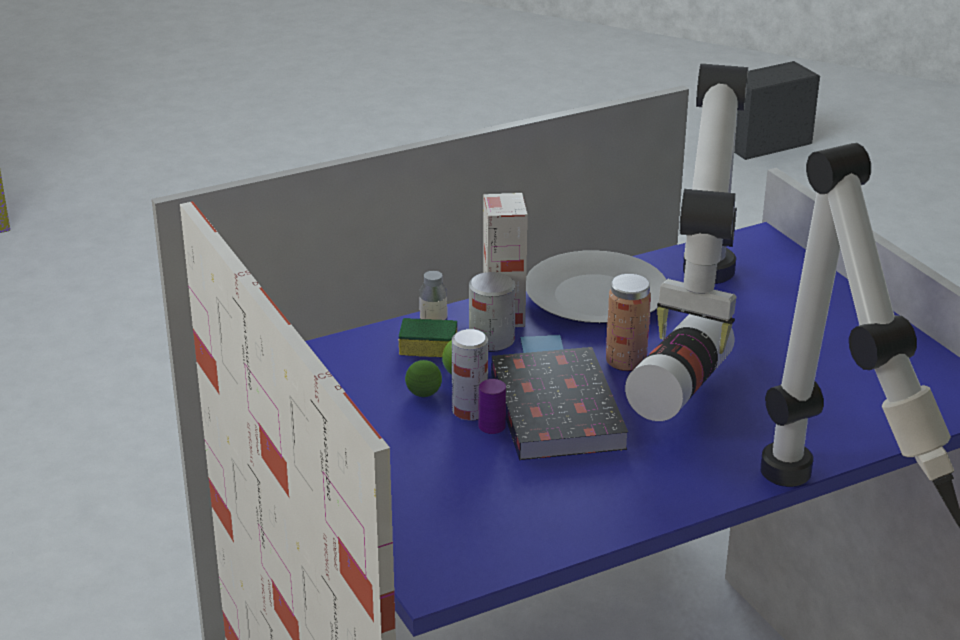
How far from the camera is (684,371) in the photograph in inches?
92.04

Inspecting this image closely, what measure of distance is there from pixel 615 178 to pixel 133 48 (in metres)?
3.309

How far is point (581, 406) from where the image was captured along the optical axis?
2415mm

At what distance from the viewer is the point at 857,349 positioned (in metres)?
1.975

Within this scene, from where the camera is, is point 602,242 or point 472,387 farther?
point 602,242

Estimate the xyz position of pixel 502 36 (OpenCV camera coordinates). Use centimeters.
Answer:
(8.5, -107.0, 611.6)

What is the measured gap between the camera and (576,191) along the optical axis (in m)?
3.142

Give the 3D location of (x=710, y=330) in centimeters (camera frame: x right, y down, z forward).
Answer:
(34.9, 1.6, 245.5)

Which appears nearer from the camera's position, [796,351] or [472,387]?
[796,351]

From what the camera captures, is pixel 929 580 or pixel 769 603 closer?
pixel 929 580

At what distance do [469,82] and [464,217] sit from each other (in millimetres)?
2769

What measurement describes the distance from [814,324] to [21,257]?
304.5 cm

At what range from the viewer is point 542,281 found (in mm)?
2772

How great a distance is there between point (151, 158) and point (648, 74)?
5.906 feet

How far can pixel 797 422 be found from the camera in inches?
88.80

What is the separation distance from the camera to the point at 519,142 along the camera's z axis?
302.3 centimetres

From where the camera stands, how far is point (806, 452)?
2311mm
